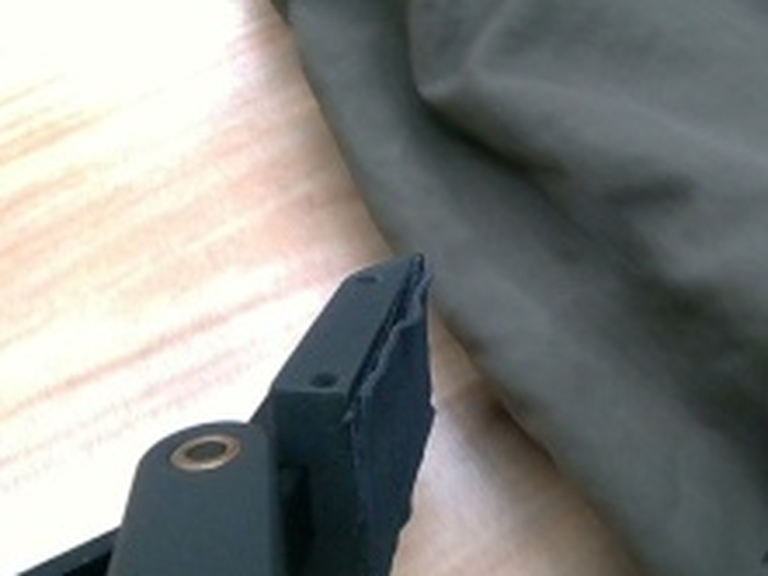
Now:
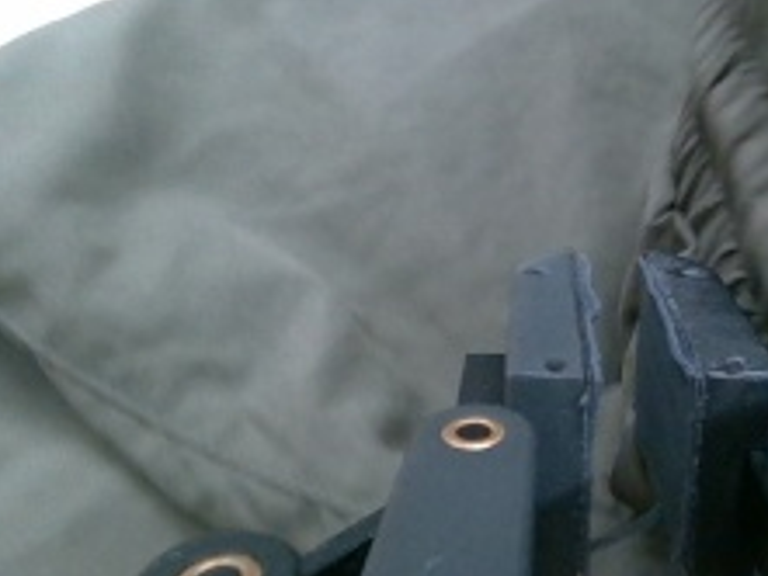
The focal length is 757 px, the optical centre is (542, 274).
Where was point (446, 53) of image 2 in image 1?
[735, 72]
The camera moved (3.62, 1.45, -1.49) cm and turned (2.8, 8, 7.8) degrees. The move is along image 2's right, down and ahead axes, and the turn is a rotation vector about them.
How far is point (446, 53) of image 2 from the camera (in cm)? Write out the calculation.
In image 1: (735, 72)
Lens distortion: small
Corrected for the turn = (735, 72) rotated by (-2.8, -8, -7.8) degrees = (599, 99)
Parallax in x = 599 - 446 = 153 px
Pixels from centre = 599 - 542 = 57 px
Depth = (focal length · move right - pixels from centre · move ahead) / parallax = (757 · 3.62 - 57 · (-1.49)) / 153 = (2740.34 - (-84.93)) / 153 = 2825.27 / 153 = 18.5 cm
